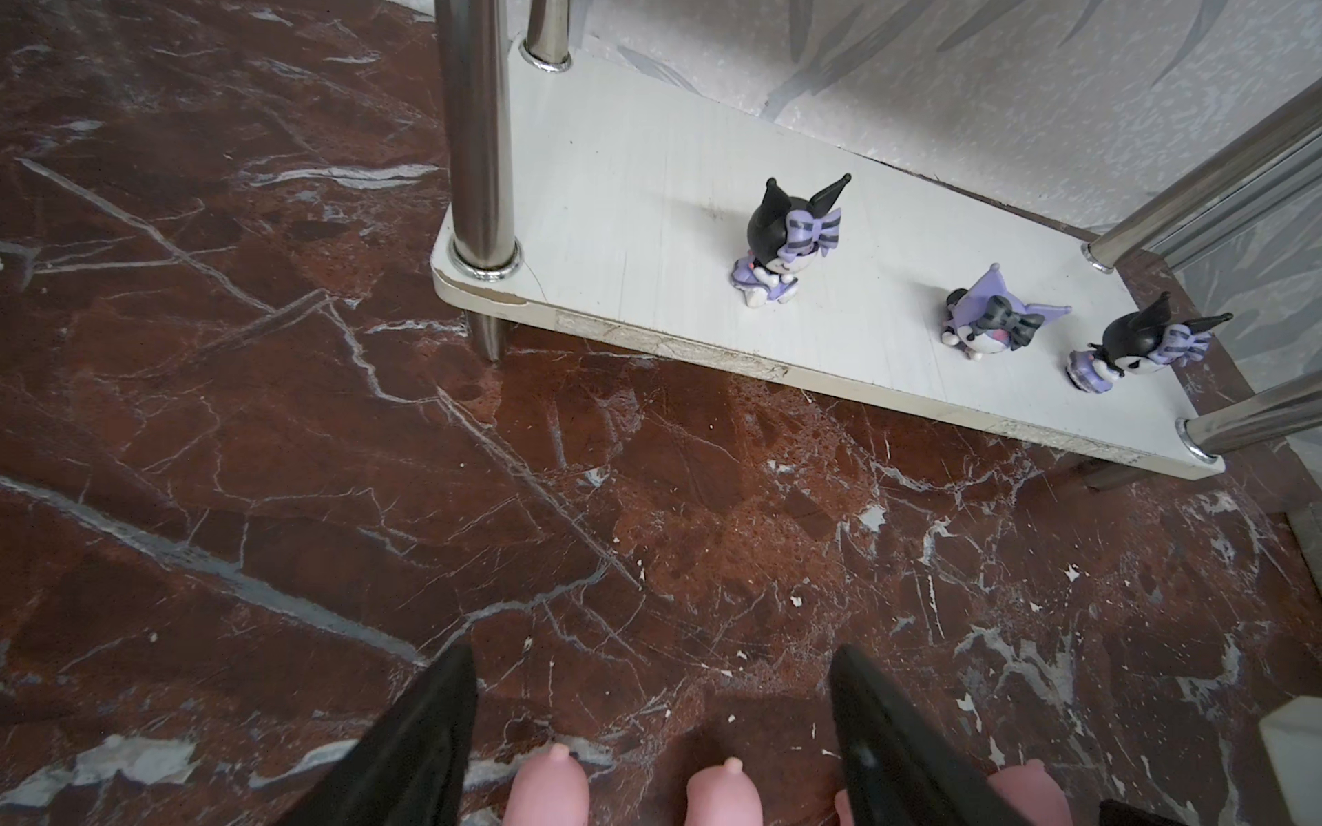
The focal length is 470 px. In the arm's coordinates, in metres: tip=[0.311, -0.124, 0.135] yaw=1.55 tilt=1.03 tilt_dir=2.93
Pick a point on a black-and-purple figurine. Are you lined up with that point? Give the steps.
Black-and-purple figurine: at (1145, 342)
Going straight down, the gripper lands at: (564, 695)
Gap right in the image ~ 0.290 m
Gap up in the image ~ 0.155 m
Image right, in the arm's axes = (cos(yaw), sin(yaw)) = (cos(1.55), sin(1.55)) = (0.021, 1.000)
Image up, in the arm's axes = (-sin(yaw), cos(yaw)) = (-1.000, 0.021)
Move = gap right * image right + gap up * image up = 0.290 * (0.021, 1.000) + 0.155 * (-1.000, 0.021) = (-0.149, 0.293) m
New position = tip + move = (0.311, -0.124) + (-0.149, 0.293) = (0.162, 0.169) m
Distance to move = sqrt((-0.149)**2 + 0.293**2) = 0.329 m
Lined up (within 0.02 m)? 0.329 >= 0.02, so no
